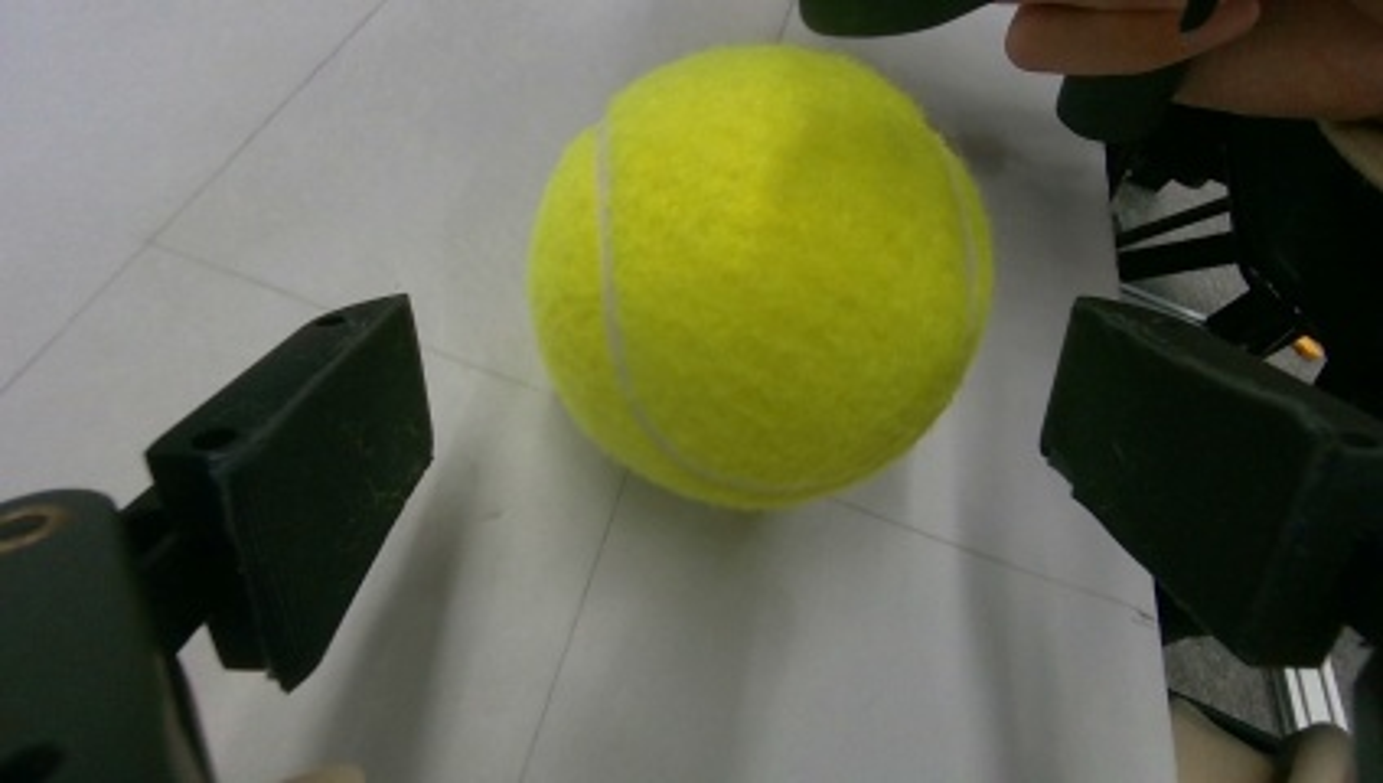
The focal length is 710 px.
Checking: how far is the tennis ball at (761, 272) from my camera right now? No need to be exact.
Approximately 8 cm.
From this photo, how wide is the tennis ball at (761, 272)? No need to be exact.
I'd estimate 6 cm.
